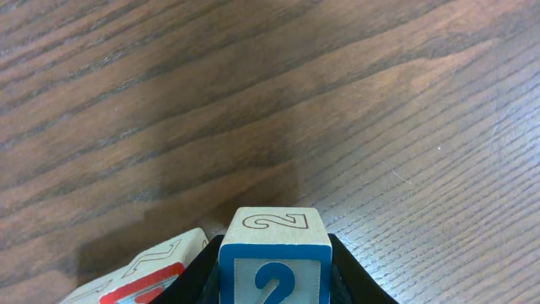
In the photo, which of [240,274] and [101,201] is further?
[101,201]

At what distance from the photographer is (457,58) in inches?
4.60

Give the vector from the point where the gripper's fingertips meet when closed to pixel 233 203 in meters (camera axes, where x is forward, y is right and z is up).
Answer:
(0.021, -0.016, 0.012)

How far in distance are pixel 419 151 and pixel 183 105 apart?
103 millimetres

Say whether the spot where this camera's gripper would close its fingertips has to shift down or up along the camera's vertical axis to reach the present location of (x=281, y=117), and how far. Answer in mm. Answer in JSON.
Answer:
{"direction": "up", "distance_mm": 48}

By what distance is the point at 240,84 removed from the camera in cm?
11.2

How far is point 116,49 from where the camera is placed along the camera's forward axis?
10.8 centimetres

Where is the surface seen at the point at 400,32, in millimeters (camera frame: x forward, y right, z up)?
(114, 54, 50)

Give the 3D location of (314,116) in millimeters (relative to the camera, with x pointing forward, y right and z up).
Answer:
(115, 18, 15)

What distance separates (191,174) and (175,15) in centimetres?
6.4

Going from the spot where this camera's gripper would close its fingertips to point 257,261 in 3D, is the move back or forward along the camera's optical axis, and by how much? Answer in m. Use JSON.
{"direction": "back", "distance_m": 0.024}

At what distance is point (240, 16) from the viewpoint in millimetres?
110

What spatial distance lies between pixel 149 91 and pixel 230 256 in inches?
2.97

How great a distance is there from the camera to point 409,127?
118 millimetres

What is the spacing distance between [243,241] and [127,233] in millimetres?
68

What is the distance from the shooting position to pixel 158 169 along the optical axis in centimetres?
11.3

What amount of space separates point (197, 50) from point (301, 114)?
0.050 meters

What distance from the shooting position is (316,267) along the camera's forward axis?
0.236ft

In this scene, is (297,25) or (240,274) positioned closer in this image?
(240,274)

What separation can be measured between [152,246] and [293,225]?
0.067m

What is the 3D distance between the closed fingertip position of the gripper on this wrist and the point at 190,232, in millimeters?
37

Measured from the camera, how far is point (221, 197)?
116 mm

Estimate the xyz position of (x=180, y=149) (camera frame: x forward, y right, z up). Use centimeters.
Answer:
(11.3, -3.8, 0.1)

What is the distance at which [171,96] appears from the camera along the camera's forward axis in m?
0.111
